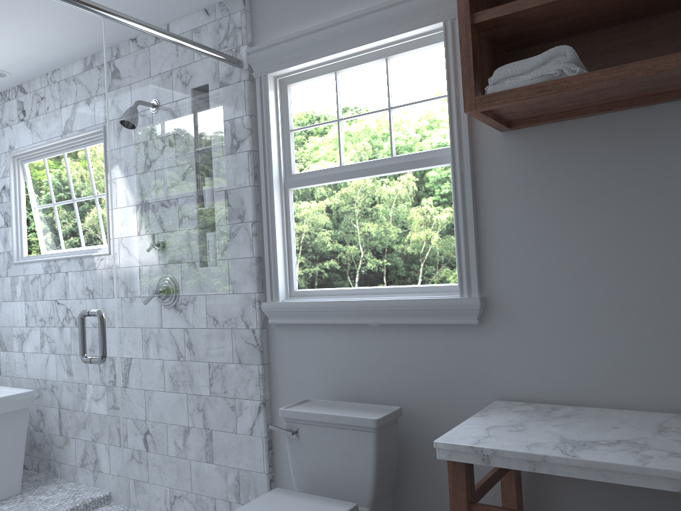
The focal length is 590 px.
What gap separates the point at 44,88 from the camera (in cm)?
606

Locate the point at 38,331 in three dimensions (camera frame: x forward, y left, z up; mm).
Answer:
(5090, 2603, -651)

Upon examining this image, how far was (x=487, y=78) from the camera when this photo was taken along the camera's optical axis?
73.9 inches

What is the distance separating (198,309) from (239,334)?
1.40 ft

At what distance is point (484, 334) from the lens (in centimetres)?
212

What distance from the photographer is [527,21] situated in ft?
5.88

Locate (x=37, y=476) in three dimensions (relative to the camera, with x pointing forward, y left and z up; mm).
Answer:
(4679, 2403, -1749)

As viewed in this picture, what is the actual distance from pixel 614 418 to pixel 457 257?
0.73 m

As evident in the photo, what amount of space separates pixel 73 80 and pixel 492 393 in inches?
222

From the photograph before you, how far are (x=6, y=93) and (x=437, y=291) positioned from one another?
18.7 feet

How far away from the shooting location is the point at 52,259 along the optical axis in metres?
5.31

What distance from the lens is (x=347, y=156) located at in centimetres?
1548

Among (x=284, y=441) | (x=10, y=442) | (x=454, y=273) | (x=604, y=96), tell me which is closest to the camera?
(x=604, y=96)

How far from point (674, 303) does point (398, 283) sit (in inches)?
502

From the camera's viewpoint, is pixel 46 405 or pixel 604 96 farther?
pixel 46 405

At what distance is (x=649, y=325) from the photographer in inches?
72.2

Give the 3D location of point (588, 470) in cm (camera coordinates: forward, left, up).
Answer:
(142, -60, -52)

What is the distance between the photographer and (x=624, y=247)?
6.13 feet

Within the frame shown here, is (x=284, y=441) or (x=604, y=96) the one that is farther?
(x=284, y=441)

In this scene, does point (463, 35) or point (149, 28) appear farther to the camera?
point (149, 28)

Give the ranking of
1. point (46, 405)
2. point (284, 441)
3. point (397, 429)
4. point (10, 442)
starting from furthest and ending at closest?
point (46, 405) > point (10, 442) > point (284, 441) > point (397, 429)

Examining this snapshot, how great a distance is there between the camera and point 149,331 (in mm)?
4996

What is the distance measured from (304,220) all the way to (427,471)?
43.2 ft
